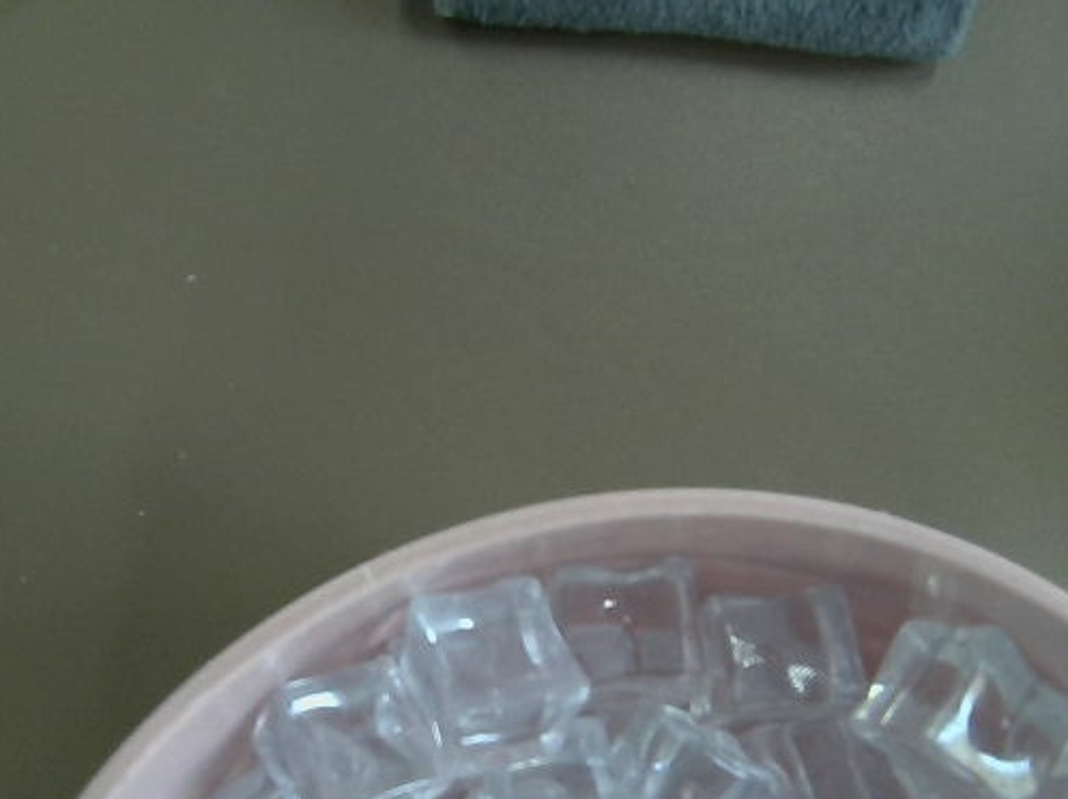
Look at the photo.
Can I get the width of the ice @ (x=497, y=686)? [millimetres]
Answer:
28
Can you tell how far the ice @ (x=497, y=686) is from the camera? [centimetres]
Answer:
15.9
